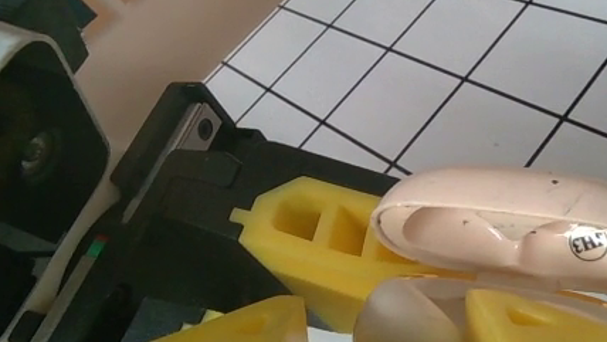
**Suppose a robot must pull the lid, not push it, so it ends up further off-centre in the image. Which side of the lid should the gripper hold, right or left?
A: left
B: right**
B

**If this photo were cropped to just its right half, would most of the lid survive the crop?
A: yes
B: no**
A

